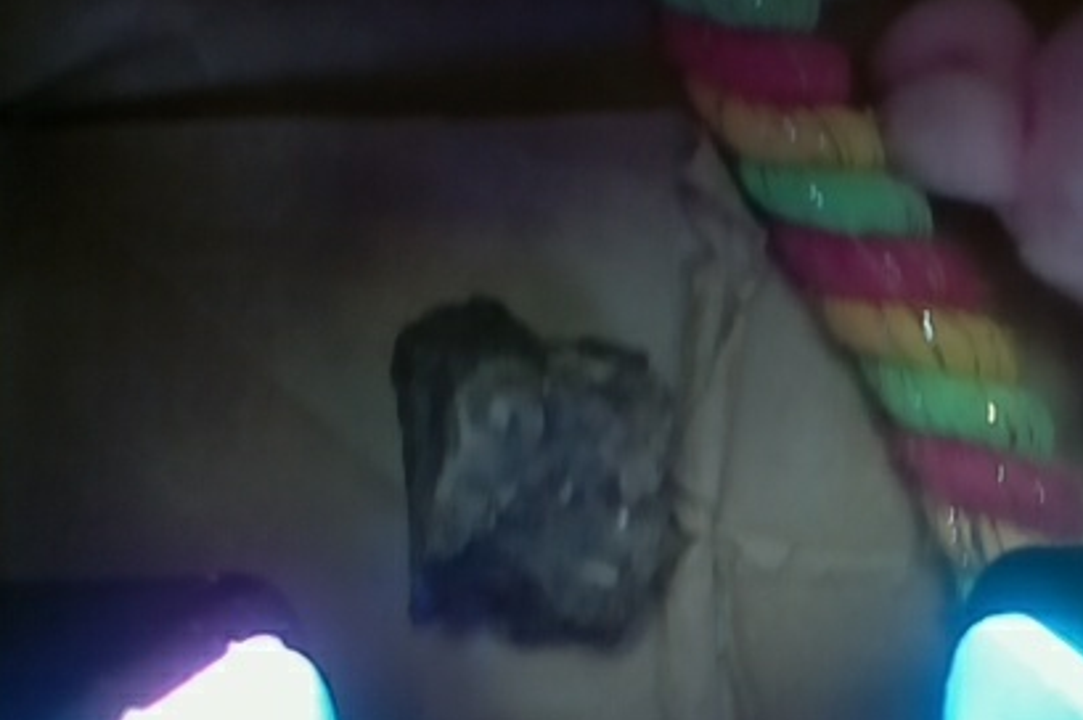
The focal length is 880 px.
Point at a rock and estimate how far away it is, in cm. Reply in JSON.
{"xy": [533, 443], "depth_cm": 8.5}
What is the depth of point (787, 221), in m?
0.106
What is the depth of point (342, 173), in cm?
10.9
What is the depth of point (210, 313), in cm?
10.8
